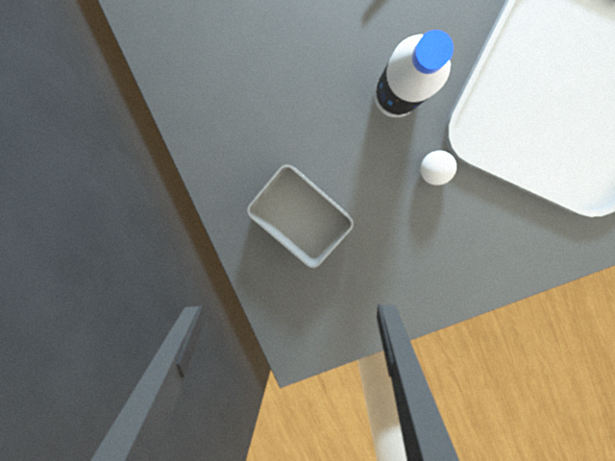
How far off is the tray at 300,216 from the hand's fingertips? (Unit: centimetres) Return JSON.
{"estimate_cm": 30.2}

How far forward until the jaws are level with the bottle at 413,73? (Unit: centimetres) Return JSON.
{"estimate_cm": 22.8}

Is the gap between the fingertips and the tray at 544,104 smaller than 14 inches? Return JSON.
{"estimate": false}

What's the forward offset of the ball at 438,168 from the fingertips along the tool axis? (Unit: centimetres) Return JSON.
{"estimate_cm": 26.6}

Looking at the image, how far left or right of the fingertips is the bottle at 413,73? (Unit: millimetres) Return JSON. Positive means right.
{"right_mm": 97}

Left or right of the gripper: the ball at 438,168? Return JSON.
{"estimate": "right"}

